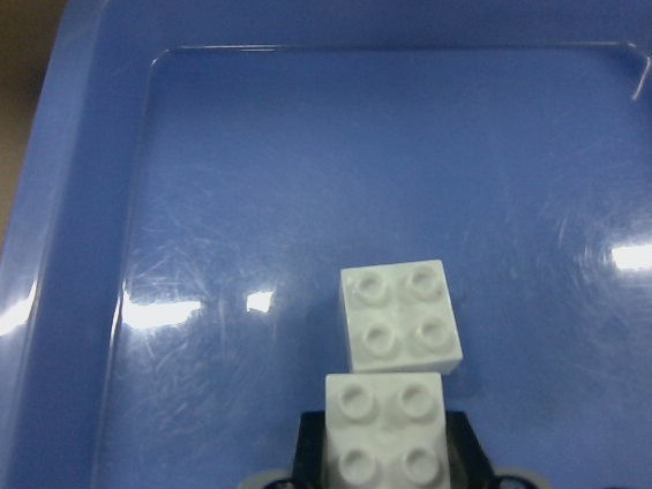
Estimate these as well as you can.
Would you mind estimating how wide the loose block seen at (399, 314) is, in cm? 3.2 cm.
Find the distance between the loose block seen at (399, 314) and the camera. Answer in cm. 16.0 cm.
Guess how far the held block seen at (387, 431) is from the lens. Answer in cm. 14.2 cm.
